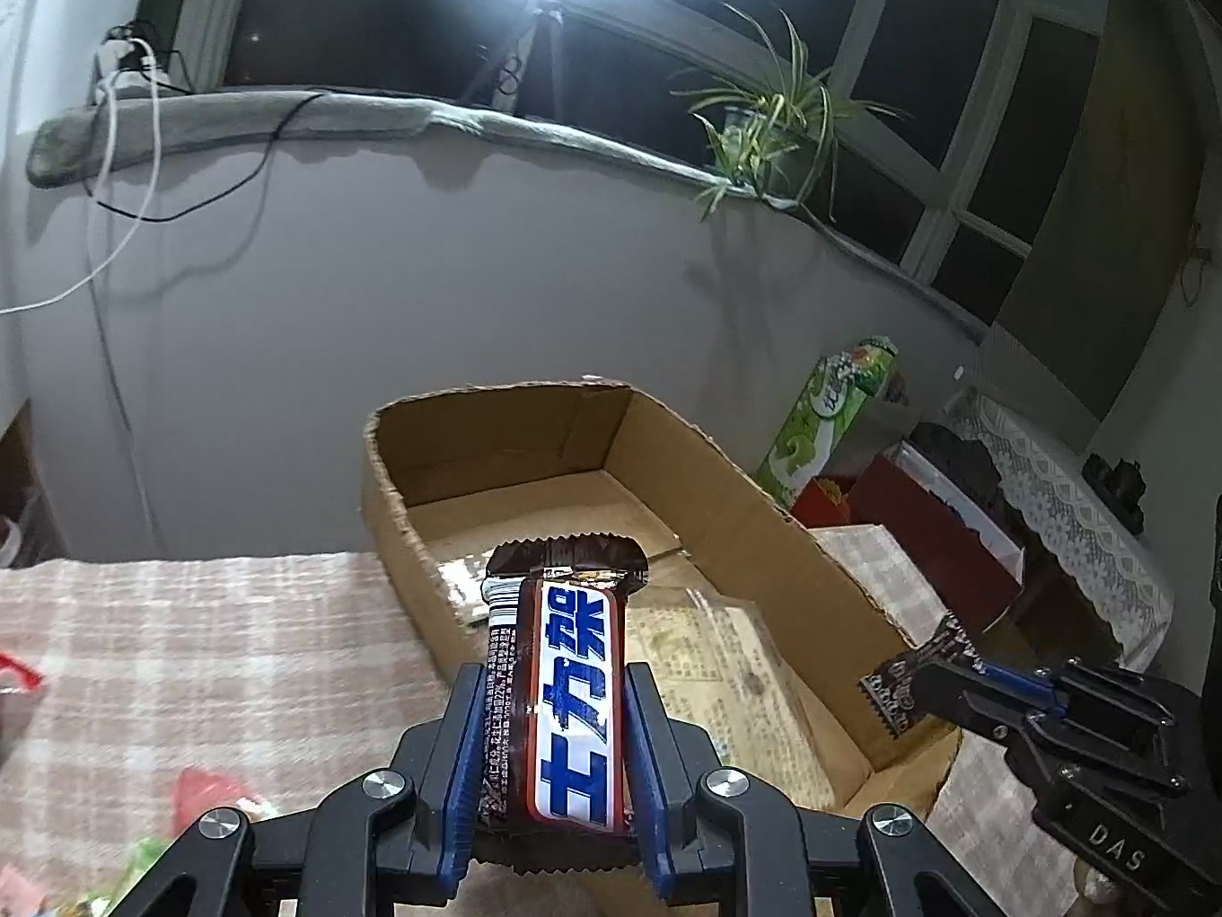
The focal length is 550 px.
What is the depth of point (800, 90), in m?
0.47
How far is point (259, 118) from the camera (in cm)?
33.6
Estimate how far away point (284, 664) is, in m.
0.19
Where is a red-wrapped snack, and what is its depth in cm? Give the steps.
Position in the image: (558, 594)
Edge pixels: (487, 700), (622, 701)
Size in pixels = sqrt((622 - 487)^2 + (701 - 700)^2) = 135 px
Real size: about 2.7 cm
Depth = focal length * real size / size in pixels = 550 * 2.7 / 135 = 11.0 cm
